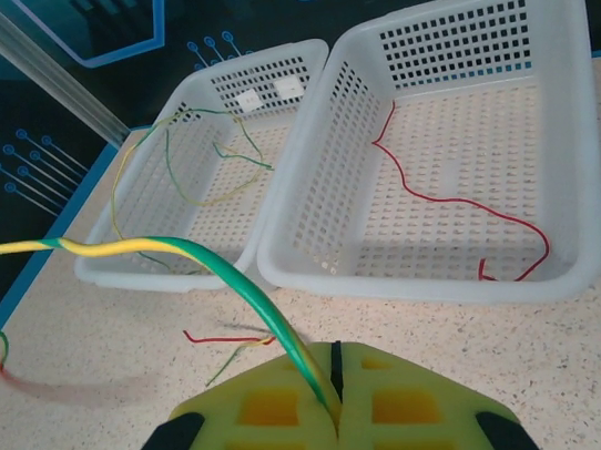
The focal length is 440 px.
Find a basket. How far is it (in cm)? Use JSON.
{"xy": [481, 72], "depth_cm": 51.2}
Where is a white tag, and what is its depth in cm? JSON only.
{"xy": [289, 88], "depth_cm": 61.2}
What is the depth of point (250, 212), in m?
0.572
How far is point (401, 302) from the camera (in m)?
0.412
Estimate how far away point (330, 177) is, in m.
0.465
